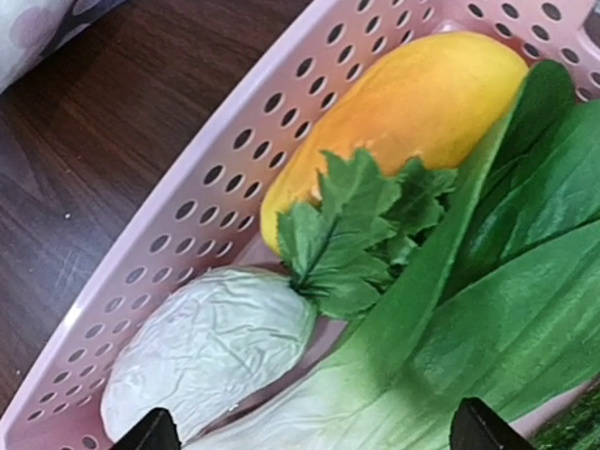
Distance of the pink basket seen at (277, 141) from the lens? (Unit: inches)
6 in
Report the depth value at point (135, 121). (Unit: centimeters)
23 cm
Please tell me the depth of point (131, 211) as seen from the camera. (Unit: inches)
9 in
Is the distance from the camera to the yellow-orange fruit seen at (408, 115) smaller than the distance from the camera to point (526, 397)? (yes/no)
no
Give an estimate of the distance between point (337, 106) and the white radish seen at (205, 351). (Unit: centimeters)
9 cm
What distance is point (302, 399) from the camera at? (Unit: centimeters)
15 cm
